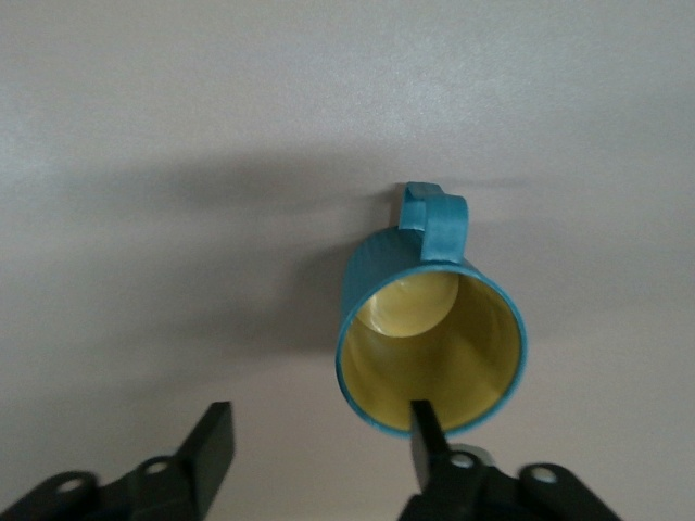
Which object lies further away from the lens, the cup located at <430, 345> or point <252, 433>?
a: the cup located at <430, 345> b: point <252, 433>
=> b
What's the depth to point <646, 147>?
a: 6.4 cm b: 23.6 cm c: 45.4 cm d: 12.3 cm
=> b
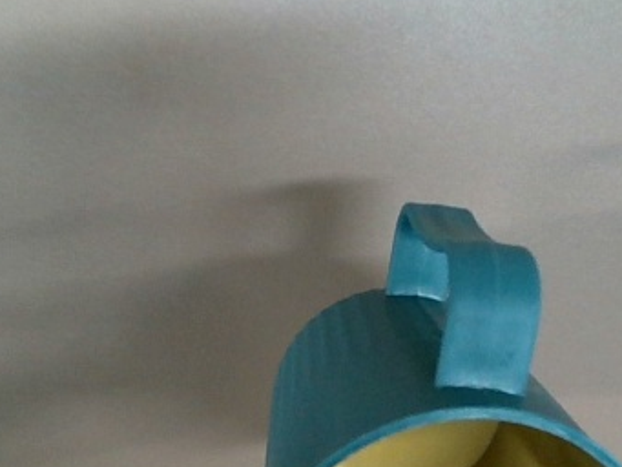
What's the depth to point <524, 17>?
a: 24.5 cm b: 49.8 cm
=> a
